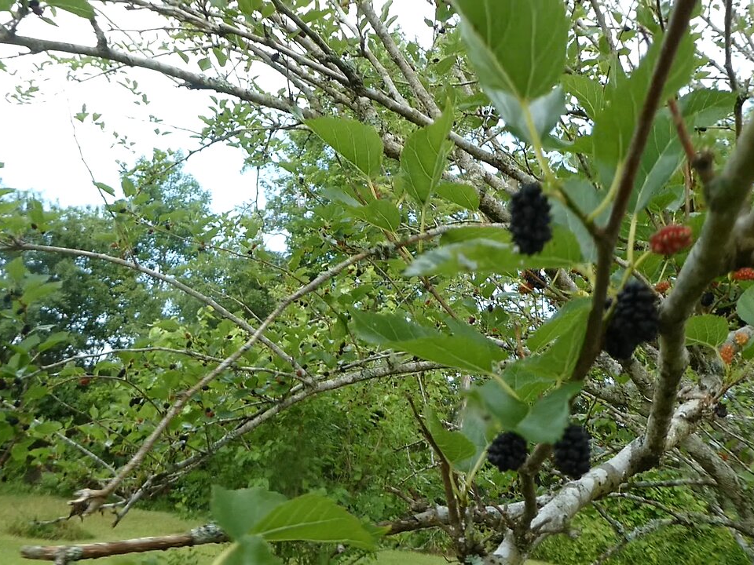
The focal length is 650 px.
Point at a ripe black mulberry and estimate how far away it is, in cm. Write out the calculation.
Pixel: (631, 320)
Opposite edges: (617, 358), (644, 285)
Span in pixels = √((644 - 617)² + (358 - 285)²) = 78 px
True span ≈ 2.8 cm
Distance = focal length × true span / span in pixels = 650 × 2.8 / 78 = 23.3 cm
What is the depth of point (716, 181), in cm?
18.9
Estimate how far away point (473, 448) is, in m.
0.299
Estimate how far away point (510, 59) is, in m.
0.185
